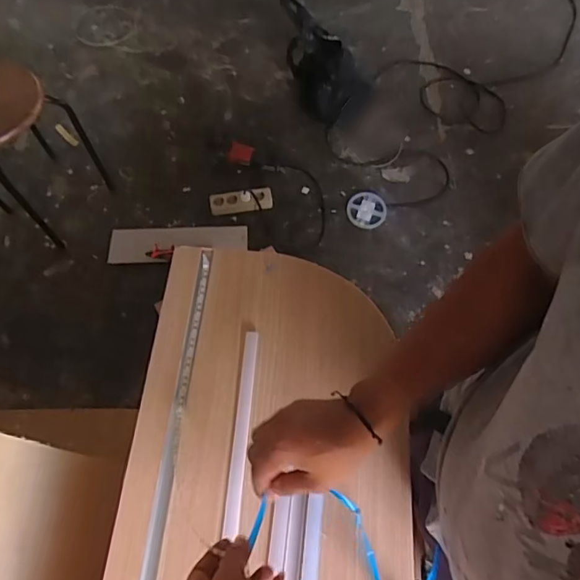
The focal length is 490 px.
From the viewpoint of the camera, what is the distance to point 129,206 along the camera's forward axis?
1.583 metres

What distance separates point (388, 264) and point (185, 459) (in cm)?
103.8

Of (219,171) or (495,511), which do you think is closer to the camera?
(495,511)

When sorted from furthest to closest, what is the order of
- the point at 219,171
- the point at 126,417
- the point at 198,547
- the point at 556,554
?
the point at 219,171 → the point at 126,417 → the point at 198,547 → the point at 556,554

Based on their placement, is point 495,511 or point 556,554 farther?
point 495,511

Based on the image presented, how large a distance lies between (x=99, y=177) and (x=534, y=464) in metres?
1.594

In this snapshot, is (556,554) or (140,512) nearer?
(556,554)

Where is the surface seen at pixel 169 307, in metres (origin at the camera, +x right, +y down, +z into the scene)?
(-0.158, 0.021, 0.633)

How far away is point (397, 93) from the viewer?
1.670 metres

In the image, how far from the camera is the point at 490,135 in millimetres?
1638

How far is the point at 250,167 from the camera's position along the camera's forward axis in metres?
1.583

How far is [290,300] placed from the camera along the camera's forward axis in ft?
2.098

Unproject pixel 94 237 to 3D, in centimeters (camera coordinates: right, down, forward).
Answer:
(-62.9, -17.3, 155.2)

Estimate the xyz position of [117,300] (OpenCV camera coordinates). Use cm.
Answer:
(-49.5, 2.5, 139.0)

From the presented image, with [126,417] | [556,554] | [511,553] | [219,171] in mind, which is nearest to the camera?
[556,554]

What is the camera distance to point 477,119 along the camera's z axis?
163.9 centimetres

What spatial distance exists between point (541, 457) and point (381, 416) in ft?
0.561

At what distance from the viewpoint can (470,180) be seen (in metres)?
1.557

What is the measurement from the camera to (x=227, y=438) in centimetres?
59.2

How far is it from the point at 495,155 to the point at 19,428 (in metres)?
1.611

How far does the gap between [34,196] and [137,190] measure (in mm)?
334

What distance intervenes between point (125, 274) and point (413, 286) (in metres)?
0.851

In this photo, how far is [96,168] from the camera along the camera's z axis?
1587 mm
